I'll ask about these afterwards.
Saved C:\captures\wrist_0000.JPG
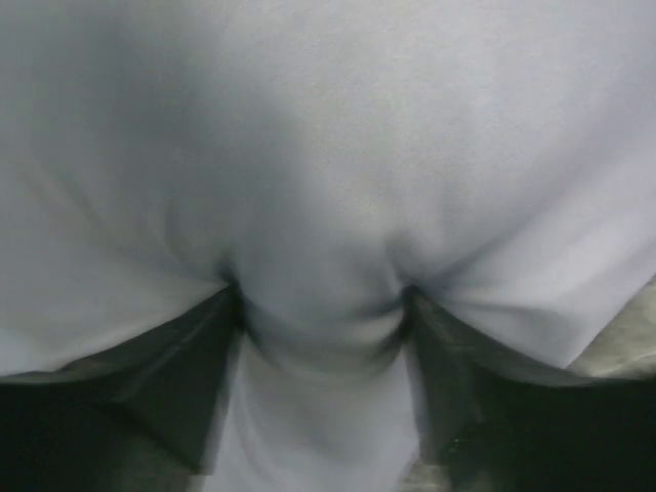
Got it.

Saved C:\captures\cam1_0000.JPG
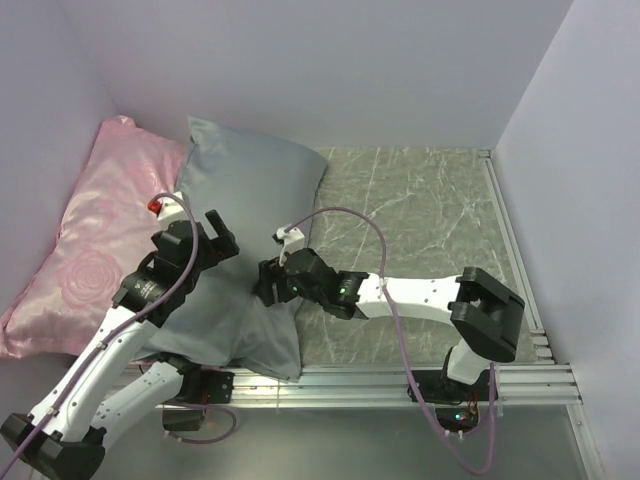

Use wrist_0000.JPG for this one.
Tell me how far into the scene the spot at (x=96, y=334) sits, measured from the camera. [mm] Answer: About 167 mm.
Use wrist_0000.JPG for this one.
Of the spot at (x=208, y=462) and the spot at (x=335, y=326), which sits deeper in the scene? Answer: The spot at (x=335, y=326).
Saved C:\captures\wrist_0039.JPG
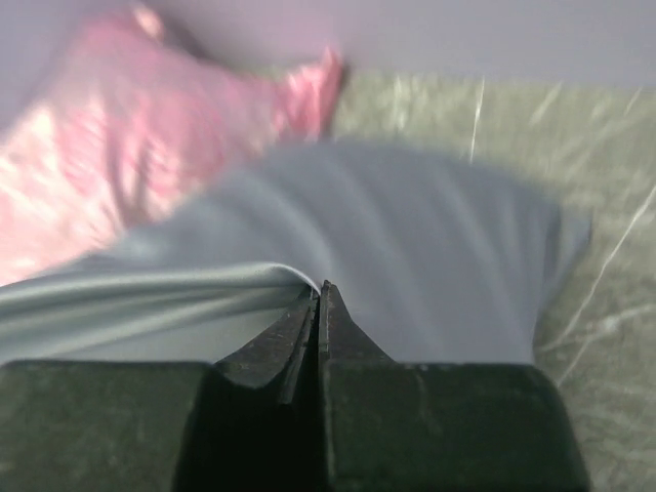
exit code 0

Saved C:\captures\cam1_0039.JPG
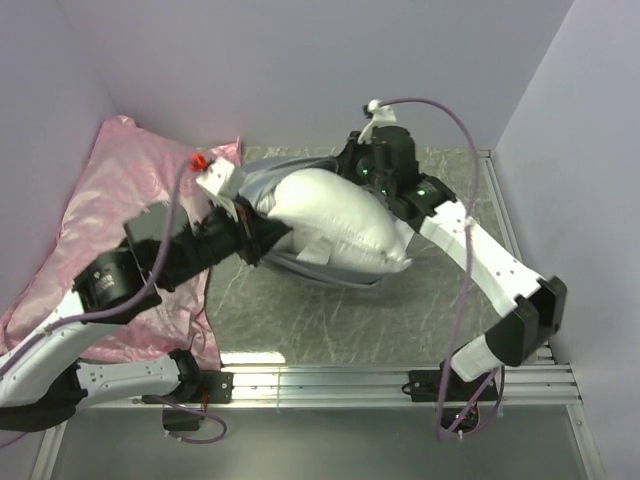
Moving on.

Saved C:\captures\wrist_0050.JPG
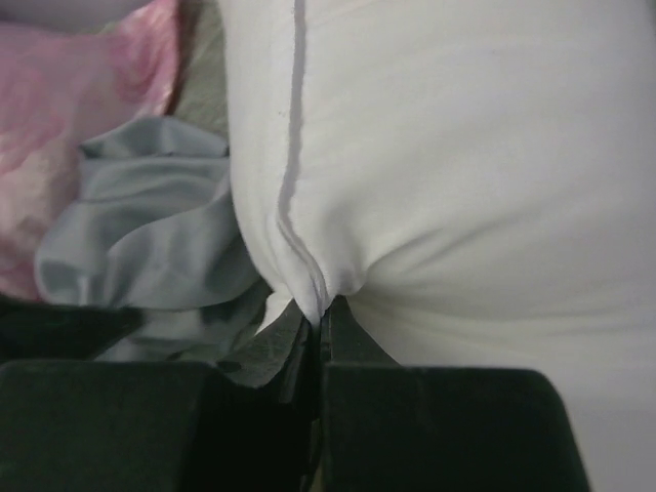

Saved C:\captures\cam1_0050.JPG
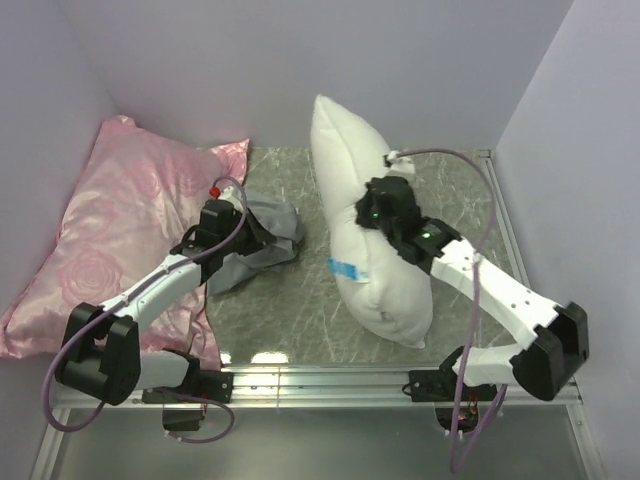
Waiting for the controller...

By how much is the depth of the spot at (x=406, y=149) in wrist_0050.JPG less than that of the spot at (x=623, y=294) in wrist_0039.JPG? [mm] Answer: 221 mm.
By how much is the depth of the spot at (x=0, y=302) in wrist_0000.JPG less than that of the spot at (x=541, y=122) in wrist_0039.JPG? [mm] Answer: 332 mm.
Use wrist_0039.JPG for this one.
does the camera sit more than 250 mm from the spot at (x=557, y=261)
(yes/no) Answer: Yes.
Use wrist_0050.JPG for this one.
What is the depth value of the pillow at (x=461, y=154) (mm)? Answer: About 170 mm.
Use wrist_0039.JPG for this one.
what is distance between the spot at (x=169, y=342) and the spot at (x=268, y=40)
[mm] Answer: About 597 mm.
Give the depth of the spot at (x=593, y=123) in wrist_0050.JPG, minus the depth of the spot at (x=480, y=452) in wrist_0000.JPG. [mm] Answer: 100 mm.
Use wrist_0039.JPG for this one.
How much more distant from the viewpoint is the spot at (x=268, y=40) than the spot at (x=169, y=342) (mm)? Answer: About 464 mm.
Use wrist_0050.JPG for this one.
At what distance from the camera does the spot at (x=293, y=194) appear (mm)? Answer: About 165 mm.
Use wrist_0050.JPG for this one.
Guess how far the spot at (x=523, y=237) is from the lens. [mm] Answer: About 166 mm.
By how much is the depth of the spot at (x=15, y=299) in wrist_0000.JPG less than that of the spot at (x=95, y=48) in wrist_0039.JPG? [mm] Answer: 418 mm.
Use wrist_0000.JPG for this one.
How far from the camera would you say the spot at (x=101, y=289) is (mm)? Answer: About 162 mm.
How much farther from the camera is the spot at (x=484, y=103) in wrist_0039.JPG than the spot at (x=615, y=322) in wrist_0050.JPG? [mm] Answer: 350 mm.
